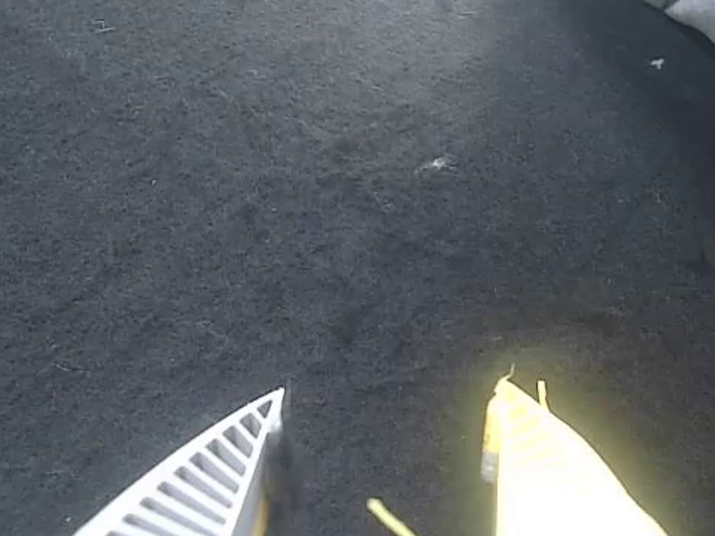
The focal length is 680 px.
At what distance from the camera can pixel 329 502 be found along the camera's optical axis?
0.193m

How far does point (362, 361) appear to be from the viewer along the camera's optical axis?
222mm

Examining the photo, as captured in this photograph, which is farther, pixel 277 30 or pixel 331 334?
pixel 277 30

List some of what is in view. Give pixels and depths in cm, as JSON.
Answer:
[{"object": "worktop", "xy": [201, 154], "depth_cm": 26.5}]

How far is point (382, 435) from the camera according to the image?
0.682ft

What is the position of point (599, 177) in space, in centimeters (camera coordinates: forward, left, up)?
(30.0, -10.7, 4.0)

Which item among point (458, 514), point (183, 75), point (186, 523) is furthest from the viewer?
point (183, 75)

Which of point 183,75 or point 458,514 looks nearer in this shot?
point 458,514

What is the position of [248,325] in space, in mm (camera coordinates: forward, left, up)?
(223, 36, -19)

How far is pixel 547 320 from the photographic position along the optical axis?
0.246m

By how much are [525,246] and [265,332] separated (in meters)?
0.110

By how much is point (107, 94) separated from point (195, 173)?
0.055 meters

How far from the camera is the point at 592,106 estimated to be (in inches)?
12.99

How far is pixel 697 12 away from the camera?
375 mm

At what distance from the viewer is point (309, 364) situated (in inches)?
8.58

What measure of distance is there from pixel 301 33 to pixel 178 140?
0.094 metres

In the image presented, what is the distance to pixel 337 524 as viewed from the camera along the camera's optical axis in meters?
0.190

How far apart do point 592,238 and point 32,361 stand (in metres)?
0.209
